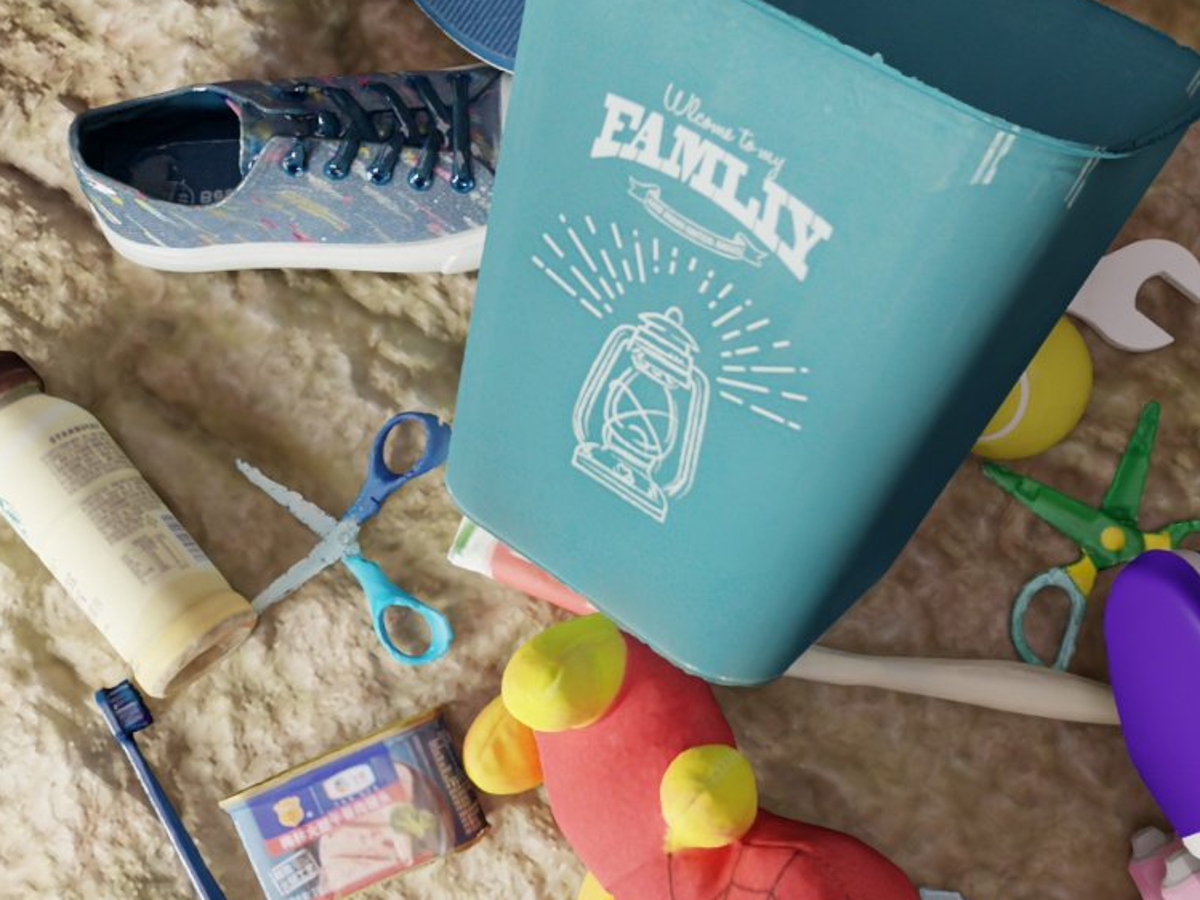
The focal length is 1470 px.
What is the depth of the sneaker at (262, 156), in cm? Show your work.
Opposite edges: (73, 170), (495, 170)
Physical size parallel to the image plane ~ 17.7 cm
Apparent size = 495 - 73 = 422 px
Depth = focal length * physical size / apparent size = 1470 * 17.7 / 422 = 61.7 cm
